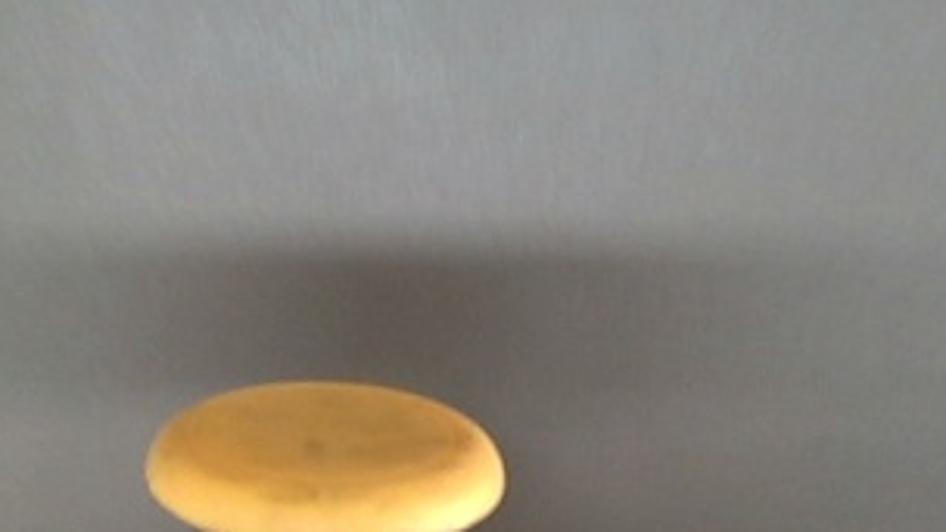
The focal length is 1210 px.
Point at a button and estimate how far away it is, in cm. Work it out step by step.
Position in the image: (325, 483)
Opposite edges: (150, 485), (502, 485)
Apparent size = 502 - 150 = 352 px
True size: about 3.9 cm
Distance = focal length * true size / apparent size = 1210 * 3.9 / 352 = 13.4 cm
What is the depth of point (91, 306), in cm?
24.0
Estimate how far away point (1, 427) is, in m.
0.25
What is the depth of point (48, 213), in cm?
23.7
